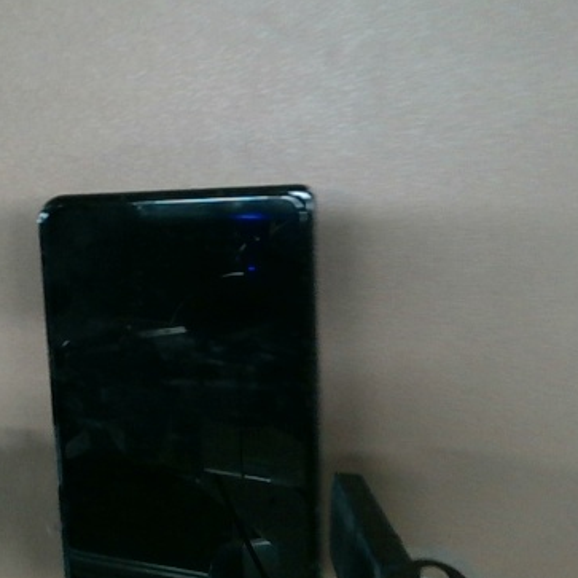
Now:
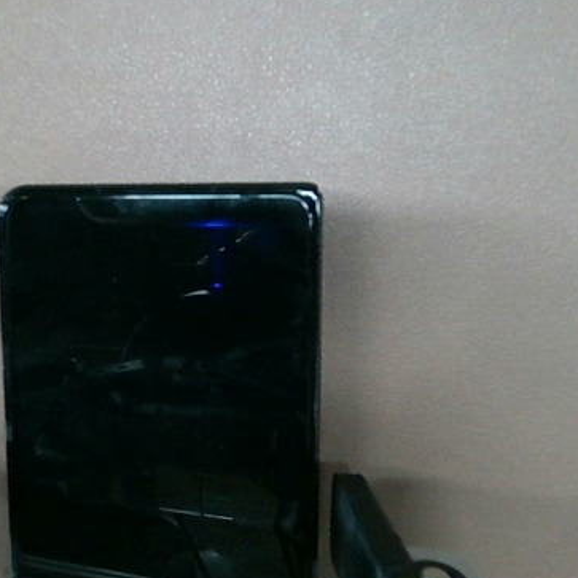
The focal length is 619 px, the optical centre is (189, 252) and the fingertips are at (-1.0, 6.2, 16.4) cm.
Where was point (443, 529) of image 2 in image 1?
[449, 507]
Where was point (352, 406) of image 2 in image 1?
[352, 379]
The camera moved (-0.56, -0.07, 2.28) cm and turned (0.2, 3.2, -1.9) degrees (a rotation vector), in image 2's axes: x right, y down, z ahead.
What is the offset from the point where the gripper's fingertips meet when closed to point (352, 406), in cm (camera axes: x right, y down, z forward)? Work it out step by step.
In image 1: (352, 379)
Lens distortion: small
With the camera's turn undone = (352, 379) rotated by (-0.2, -3.2, 1.9) degrees = (311, 384)
Parallax in x = 311 - 352 = -41 px
Pixels from centre = 311 - 189 = 122 px
Depth = (focal length · move right - pixels from centre · move ahead) / parallax = (619 · (-0.56) - 122 · 2.28) / (-41) = (-346.64 - 278.16) / (-41) = -624.8 / (-41) = 15.2 cm
Right of the camera = (x - centre x) · depth / focal length = (352 - 189) · 15.2 / 619 = 4.0 cm
Down from the camera = (y - centre y) · depth / focal length = (406 - 252) · 15.2 / 619 = 3.8 cm
Offset = (right, down, depth) - fingertips = (4.0, 3.8, 15.2) - (-1.0, 6.2, 16.4) = (5.0, -2.4, -1.2) cm
Between the fingers? no
